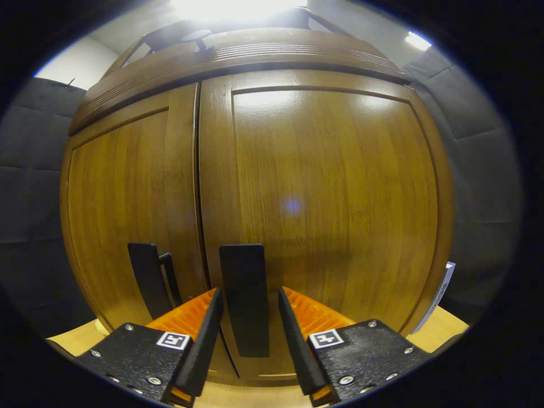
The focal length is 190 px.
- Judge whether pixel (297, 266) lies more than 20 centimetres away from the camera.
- No
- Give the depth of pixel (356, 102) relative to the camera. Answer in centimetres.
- The depth is 14.7 centimetres.
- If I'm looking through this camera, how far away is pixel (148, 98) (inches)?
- It's roughly 5.5 inches from the lens.
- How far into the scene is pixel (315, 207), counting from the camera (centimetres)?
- I'd say 13.8 centimetres.
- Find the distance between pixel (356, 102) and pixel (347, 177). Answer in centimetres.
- My estimate is 9.9 centimetres.
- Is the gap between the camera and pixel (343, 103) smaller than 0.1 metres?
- No
